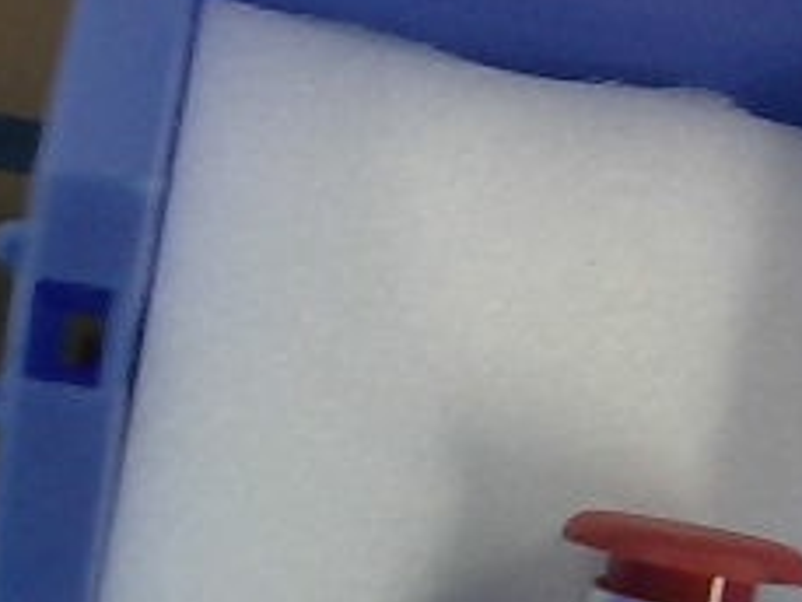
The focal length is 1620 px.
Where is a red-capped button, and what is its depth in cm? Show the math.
Position in the image: (667, 561)
Opposite edges: (573, 542), (775, 584)
Size in pixels = √((775 − 573)² + (584 − 542)²) = 206 px
Physical size ≈ 3.2 cm
Depth = focal length × physical size ÷ size in pixels = 1620 × 3.2 ÷ 206 = 25.2 cm
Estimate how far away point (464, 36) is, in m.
0.276
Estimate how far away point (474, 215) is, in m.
0.281
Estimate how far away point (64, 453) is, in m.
0.168
